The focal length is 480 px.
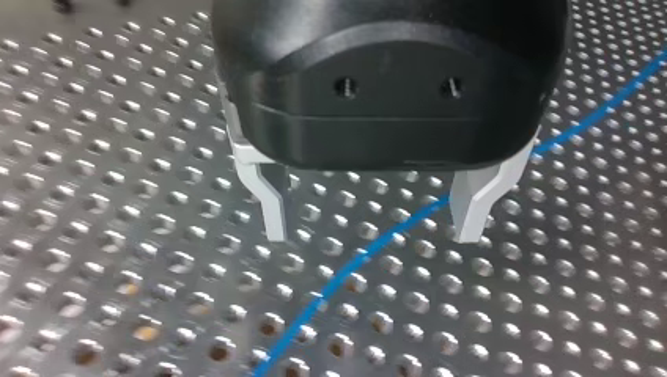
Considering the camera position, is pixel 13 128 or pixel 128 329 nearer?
pixel 128 329

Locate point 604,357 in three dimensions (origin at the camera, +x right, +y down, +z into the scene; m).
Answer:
(0.116, 0.067, 0.210)

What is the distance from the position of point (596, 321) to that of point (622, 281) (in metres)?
0.031

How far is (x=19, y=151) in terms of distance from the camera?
0.671ft

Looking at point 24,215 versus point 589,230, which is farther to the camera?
point 589,230

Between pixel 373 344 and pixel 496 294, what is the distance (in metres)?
0.065

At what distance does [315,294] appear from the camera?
0.644 ft

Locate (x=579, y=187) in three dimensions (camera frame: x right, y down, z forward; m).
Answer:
(0.136, -0.009, 0.270)

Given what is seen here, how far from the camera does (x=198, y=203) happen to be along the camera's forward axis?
0.685ft

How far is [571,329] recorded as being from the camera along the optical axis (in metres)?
0.215

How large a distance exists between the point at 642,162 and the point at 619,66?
0.330ft

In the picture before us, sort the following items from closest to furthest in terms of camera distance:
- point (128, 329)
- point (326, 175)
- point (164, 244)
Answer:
point (128, 329) → point (164, 244) → point (326, 175)

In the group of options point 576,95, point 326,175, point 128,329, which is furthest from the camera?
point 576,95

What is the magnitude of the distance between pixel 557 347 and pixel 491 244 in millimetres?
54

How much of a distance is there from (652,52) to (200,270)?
1.281ft

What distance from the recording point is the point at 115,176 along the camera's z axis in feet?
0.684

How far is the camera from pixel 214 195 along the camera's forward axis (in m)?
0.213

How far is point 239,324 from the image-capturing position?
0.182 meters

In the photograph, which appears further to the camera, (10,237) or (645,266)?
(645,266)

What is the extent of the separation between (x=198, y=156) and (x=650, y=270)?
234mm

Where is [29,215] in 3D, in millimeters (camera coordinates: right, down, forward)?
(-122, 5, 189)

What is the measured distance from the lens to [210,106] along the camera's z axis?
0.244 m

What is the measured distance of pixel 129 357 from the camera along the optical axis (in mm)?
166
